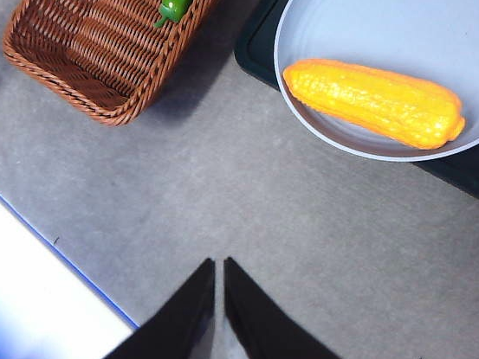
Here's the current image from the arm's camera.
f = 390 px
the corn length estimate	13.6 cm
lens-to-basket distance	42.2 cm
grip width for the corn	4.3 cm
range the basket at pixel (107, 55) to the plate at pixel (384, 13)	27.5 cm
